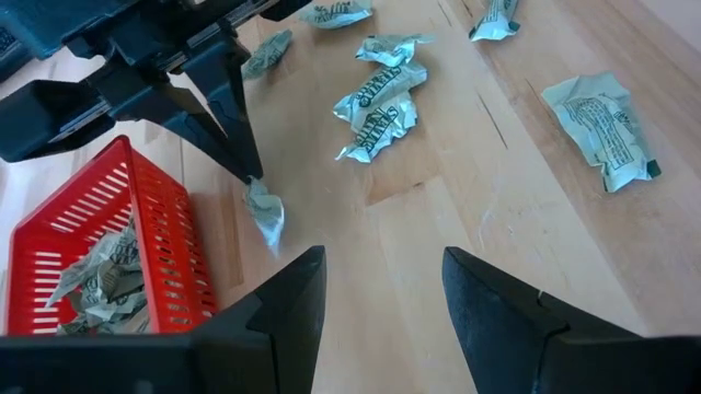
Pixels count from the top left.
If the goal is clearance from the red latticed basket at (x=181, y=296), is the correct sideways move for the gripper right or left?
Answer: right
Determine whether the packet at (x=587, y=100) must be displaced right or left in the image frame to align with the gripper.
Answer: left
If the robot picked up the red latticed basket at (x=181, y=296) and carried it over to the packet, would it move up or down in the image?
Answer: up
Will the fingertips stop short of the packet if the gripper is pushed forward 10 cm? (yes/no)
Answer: no
